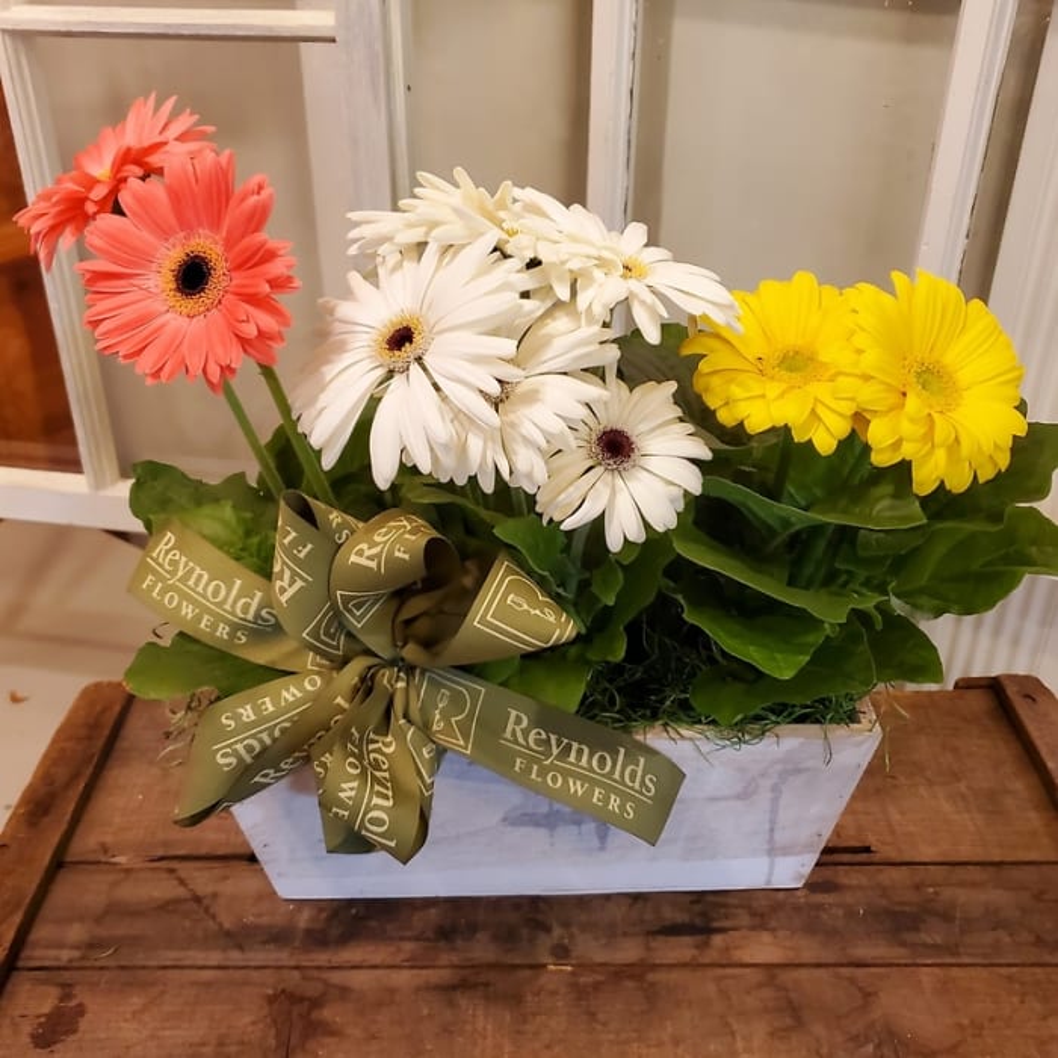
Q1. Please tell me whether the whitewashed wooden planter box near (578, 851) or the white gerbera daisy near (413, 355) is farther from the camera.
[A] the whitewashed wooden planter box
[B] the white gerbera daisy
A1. A

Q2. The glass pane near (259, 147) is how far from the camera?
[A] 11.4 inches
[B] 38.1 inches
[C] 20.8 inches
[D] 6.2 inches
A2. B

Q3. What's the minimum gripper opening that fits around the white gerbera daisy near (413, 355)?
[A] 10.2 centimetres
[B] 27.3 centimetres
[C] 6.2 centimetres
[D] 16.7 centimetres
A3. A

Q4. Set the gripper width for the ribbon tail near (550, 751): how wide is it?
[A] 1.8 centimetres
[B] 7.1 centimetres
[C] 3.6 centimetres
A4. C

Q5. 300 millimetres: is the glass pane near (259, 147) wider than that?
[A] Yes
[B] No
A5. B

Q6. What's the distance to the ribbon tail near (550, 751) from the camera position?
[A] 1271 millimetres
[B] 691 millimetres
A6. B

